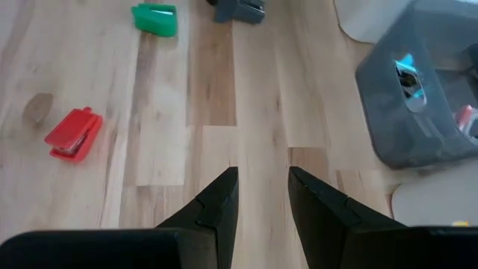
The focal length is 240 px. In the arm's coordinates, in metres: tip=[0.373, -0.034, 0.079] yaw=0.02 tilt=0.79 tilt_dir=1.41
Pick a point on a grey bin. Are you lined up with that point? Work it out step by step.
Grey bin: pixel (417, 75)
Going straight down, the gripper lands at: (237, 203)
Offset right in the picture ≈ 0.129 m
Offset up in the picture ≈ 0.090 m
Picture right, in the arm's axes = (cos(yaw), sin(yaw)) = (cos(0.02), sin(0.02)) = (1.000, 0.020)
Picture up, in the arm's axes = (-sin(yaw), cos(yaw)) = (-0.020, 1.000)
Move = offset right × picture right + offset up × picture up = 0.129 × (1.000, 0.020) + 0.090 × (-0.020, 1.000) = (0.127, 0.093) m
Target = tip + move = (0.373, -0.034) + (0.127, 0.093) = (0.500, 0.059) m
Distance to move = √(0.127² + 0.093²) = 0.157 m
Lined up (within 0.02 m)? 0.157 ≥ 0.02, so no
